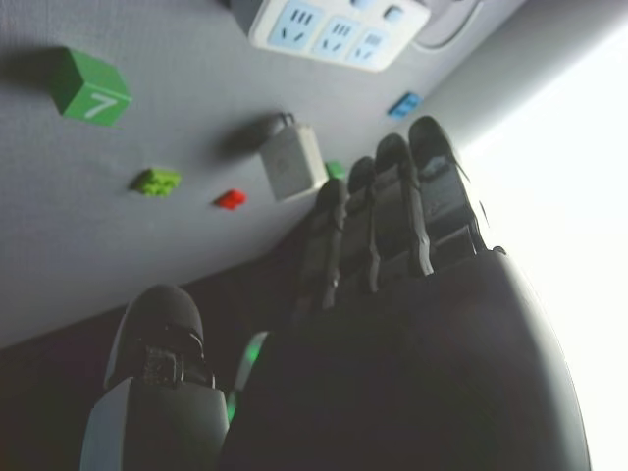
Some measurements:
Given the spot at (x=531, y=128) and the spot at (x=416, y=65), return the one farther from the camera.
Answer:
the spot at (x=531, y=128)
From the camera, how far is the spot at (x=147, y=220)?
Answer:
39.4 cm
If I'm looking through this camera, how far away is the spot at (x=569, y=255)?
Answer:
56.8 cm
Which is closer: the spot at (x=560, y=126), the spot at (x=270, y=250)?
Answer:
the spot at (x=560, y=126)
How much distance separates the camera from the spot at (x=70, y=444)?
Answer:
49.8 cm
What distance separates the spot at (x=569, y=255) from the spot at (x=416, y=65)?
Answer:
43.7 cm
